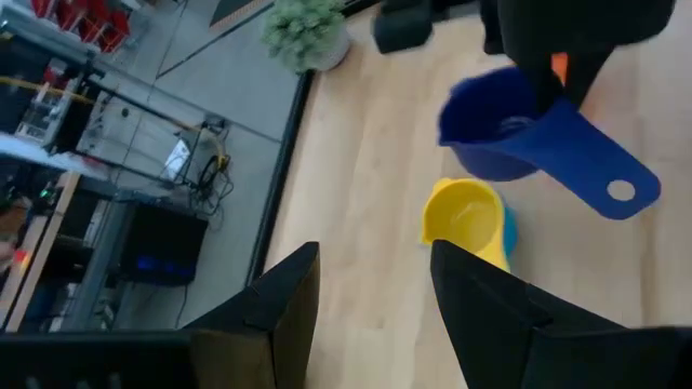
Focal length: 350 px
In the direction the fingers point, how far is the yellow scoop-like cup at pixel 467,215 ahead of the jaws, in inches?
9.4

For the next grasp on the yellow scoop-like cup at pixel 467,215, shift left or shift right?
right

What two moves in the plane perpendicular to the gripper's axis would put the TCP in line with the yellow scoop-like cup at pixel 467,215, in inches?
right: 4.4, down: 3.4

